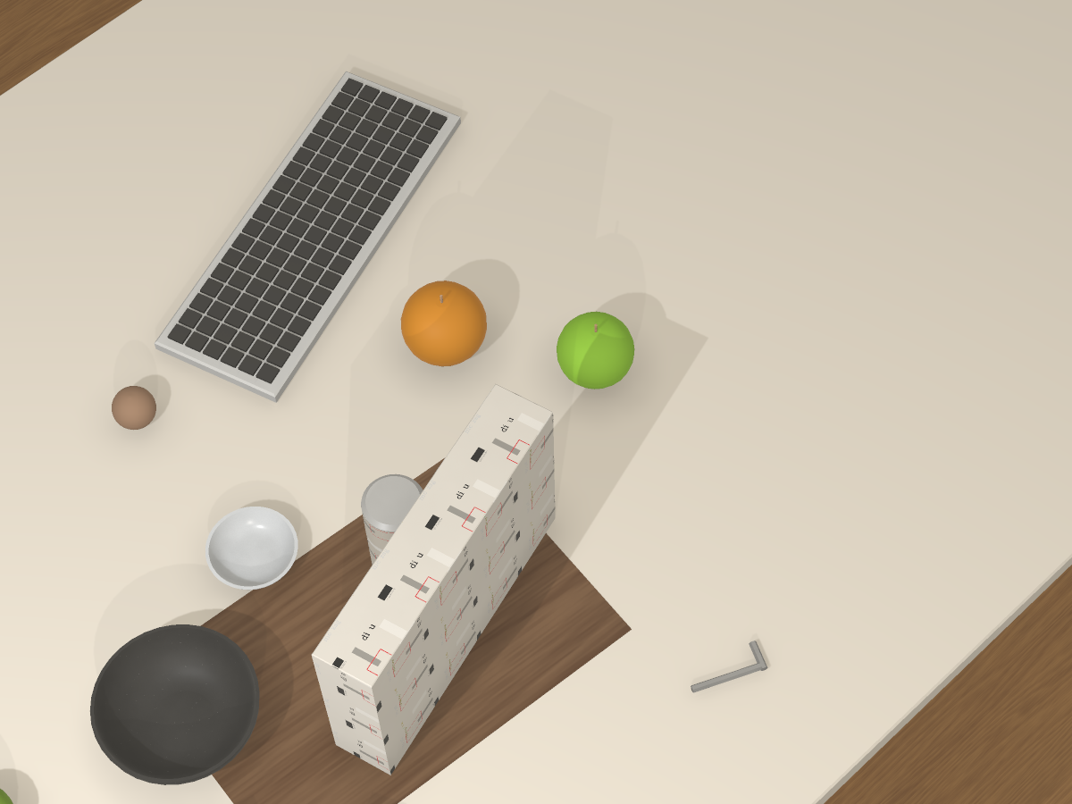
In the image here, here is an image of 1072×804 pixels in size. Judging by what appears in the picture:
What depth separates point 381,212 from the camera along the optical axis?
2.013 m

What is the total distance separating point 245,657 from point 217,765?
0.095 meters

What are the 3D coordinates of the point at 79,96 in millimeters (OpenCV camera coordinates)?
(-457, -307, 2112)

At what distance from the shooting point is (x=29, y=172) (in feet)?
6.774

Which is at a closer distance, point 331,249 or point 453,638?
point 453,638

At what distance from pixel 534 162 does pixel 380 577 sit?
582 mm

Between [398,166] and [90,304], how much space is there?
32.2cm

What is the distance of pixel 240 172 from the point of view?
206.0 centimetres

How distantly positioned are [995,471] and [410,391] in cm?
53.2

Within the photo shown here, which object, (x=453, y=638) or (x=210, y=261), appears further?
(x=210, y=261)

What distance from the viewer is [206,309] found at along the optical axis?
196.3 cm

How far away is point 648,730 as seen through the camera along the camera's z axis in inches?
69.33

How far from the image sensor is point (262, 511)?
1.850 meters

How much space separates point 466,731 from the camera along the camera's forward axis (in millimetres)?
1763

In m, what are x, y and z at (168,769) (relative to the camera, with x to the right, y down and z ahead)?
(-0.303, 0.303, 1.740)

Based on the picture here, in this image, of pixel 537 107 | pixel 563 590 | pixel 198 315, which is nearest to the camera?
pixel 563 590

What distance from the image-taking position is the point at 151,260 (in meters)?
2.010
